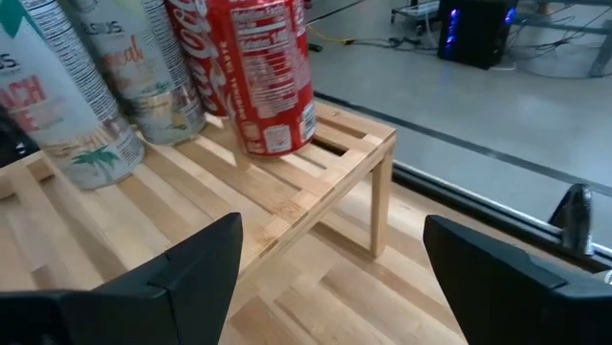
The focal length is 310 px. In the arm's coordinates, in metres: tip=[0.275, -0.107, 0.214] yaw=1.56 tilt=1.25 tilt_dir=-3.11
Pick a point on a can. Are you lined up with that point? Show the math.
Can: pixel (58, 101)
Spot straight below the gripper: (351, 310)
Offset right in the image ≈ -0.160 m
Offset up in the image ≈ 0.095 m
Image right, in the arm's axes = (cos(yaw), sin(yaw)) = (cos(1.56), sin(1.56)) = (0.011, 1.000)
Image up, in the arm's axes = (-sin(yaw), cos(yaw)) = (-1.000, 0.011)
Move = offset right × image right + offset up × image up = -0.160 × (0.011, 1.000) + 0.095 × (-1.000, 0.011) = (-0.097, -0.159) m
Goal = tip + move = (0.275, -0.107) + (-0.097, -0.159) = (0.178, -0.266) m
Length of the move = √((-0.097)² + (-0.159)²) = 0.186 m
Lined up (within 0.02 m)? 0.186 ≥ 0.02, so no
